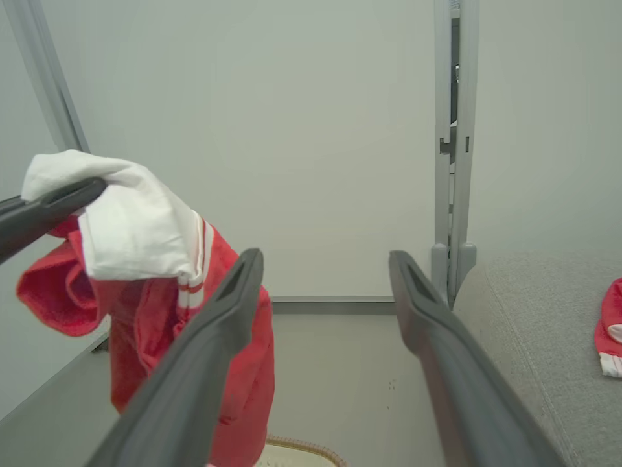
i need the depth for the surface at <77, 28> 77.8 centimeters
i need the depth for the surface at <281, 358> 84.4 centimeters
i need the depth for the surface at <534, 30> 60.5 centimeters
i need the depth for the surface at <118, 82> 81.6 centimeters
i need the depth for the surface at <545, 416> 27.8 centimeters
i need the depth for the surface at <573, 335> 32.4 centimeters
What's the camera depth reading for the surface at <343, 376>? 75.6 centimeters
